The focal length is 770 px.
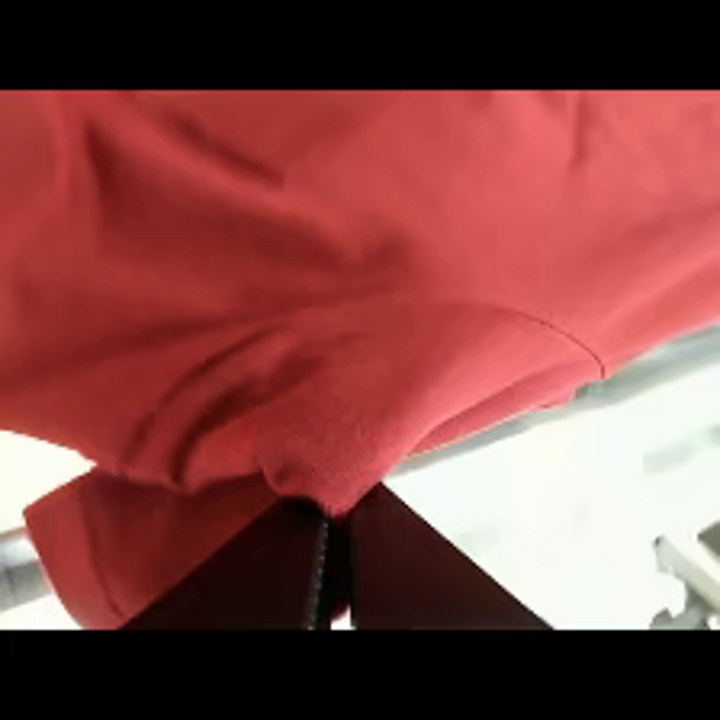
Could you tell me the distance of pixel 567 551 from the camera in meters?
0.498

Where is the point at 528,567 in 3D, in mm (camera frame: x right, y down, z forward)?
(120, 122, 481)

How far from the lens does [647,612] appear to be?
0.570 metres

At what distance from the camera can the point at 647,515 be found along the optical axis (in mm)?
539

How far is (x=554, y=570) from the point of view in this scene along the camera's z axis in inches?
19.56

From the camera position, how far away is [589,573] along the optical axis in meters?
0.518

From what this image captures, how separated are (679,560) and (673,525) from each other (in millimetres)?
25

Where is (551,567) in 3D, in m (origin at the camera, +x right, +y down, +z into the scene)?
(0.138, 0.125, 0.493)

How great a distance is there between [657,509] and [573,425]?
0.128 m

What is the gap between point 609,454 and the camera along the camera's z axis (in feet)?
1.626

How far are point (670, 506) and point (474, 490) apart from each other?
202 mm

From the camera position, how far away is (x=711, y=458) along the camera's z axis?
569mm

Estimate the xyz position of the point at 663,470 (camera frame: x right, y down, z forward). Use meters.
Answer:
(0.228, 0.069, 0.537)

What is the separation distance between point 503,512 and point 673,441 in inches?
6.41

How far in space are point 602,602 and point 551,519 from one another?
10.4 cm

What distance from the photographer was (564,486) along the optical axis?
47.8cm

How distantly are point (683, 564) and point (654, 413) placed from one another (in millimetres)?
124

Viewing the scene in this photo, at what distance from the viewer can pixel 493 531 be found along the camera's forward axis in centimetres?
45.2
